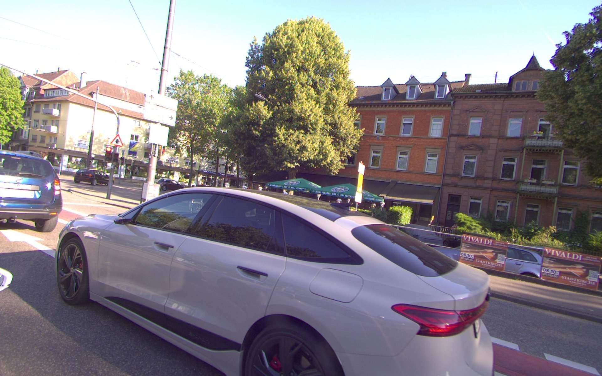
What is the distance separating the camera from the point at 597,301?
282 inches

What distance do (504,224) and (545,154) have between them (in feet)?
21.2

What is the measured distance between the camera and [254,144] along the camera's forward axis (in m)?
27.3

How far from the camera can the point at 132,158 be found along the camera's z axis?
5840cm

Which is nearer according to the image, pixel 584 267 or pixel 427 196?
pixel 584 267

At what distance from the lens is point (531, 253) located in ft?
34.0

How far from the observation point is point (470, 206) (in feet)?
93.2

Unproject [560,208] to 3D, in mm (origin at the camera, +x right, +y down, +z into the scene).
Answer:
(21464, 984, 25692)

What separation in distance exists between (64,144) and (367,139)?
49.9m

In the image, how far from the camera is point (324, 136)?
29.4 m

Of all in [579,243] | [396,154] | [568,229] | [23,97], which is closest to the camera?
[579,243]

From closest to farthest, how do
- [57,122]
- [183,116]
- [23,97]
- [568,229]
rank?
[568,229] → [183,116] → [57,122] → [23,97]

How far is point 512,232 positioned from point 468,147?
7983 millimetres

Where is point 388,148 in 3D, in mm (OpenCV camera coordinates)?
(9007, -4860, 32236)

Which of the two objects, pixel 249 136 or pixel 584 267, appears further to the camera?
pixel 249 136

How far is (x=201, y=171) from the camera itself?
67.2 metres

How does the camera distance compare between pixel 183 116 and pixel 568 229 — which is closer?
pixel 568 229

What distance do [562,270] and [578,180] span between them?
22.6m

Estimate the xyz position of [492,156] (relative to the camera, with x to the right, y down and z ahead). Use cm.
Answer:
(1690, -342, 2756)

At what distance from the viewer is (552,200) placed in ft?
81.4

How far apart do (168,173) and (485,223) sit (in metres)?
57.4

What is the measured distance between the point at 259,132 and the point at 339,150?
1143 centimetres

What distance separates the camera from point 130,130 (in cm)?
5771
